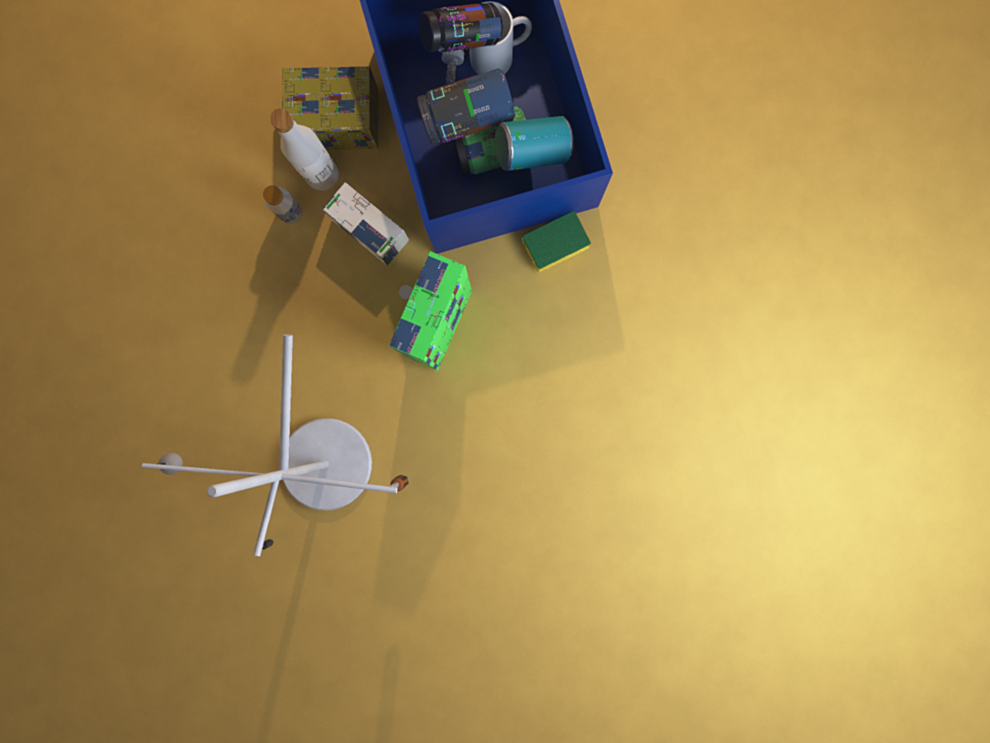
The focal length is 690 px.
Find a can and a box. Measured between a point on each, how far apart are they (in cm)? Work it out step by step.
Can: at (533, 143), depth ≈ 108.6 cm
Box: at (432, 311), depth ≈ 101.5 cm
Difference across the image ≈ 31.0 cm
Depth difference = 108.6 − 101.5 = 7.1 cm
Straight-line distance = √(difference across the image² + depth difference²) = √(31.0² + 7.1²) = 31.8 cm
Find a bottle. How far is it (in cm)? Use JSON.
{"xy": [304, 151], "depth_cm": 108.8}
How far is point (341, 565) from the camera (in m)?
1.194
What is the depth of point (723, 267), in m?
1.219
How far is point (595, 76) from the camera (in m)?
1.248
